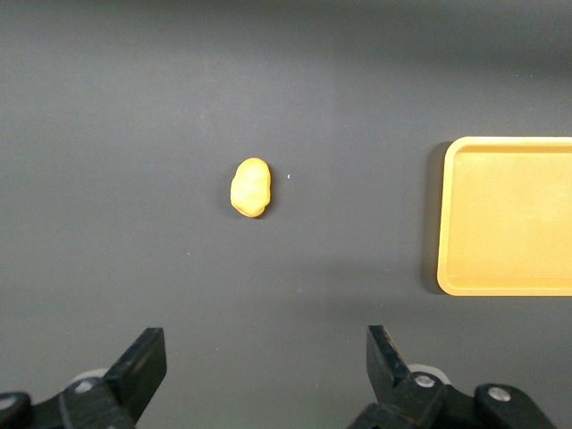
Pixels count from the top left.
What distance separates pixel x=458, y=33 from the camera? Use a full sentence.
From where the picture was taken, pixel x=458, y=33 is about 0.553 m away.

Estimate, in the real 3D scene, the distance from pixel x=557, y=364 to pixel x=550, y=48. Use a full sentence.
The distance of pixel x=557, y=364 from pixel x=550, y=48 is about 0.548 m.

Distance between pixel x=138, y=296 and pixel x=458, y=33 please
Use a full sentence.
Pixel x=458, y=33 lies at a distance from pixel x=138, y=296 of about 0.697 m.

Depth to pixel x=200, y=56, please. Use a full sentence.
The distance from the camera to pixel x=200, y=56 is 0.560 m.

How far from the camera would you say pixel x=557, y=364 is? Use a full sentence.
Measured from the camera, pixel x=557, y=364 is 0.625 m away.

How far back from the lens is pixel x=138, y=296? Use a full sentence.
The camera is separated from pixel x=138, y=296 by 0.612 m.

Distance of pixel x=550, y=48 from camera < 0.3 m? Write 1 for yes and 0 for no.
0

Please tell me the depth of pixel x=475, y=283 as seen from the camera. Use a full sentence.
The distance from the camera to pixel x=475, y=283 is 0.597 m.

